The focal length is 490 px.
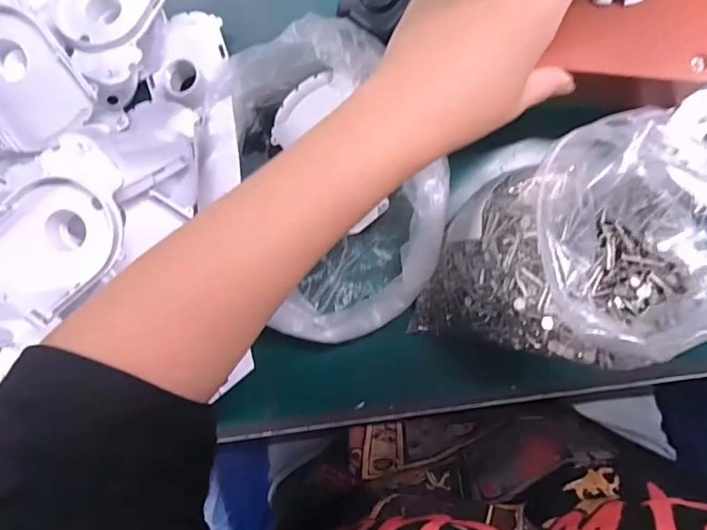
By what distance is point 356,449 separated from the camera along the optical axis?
0.373 metres

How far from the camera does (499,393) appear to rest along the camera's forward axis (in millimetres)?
340

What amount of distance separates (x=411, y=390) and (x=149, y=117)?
0.269m

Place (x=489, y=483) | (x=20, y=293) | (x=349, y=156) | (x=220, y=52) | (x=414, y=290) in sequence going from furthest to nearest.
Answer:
1. (x=220, y=52)
2. (x=414, y=290)
3. (x=489, y=483)
4. (x=20, y=293)
5. (x=349, y=156)

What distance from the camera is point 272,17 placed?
1.296ft

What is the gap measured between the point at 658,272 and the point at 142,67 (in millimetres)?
352

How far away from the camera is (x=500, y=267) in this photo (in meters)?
0.246

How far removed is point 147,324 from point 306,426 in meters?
0.188

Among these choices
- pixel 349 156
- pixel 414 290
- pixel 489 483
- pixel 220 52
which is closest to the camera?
pixel 349 156

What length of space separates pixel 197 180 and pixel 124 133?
2.67 inches

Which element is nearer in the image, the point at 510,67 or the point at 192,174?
the point at 510,67

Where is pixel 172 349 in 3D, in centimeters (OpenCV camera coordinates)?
(-7.5, 3.5, 19.7)

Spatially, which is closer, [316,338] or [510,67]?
[510,67]

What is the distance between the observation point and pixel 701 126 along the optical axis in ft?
0.989

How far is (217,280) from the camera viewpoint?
208 mm

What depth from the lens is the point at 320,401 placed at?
34.7 centimetres

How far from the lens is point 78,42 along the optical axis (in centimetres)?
30.0

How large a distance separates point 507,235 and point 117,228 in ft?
0.684

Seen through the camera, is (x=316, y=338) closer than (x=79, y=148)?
No

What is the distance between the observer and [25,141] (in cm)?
29.6

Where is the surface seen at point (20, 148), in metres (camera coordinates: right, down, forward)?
(-0.210, -0.074, 0.294)

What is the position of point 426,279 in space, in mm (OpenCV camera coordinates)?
(45, 9, 312)

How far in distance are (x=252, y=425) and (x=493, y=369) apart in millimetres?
174
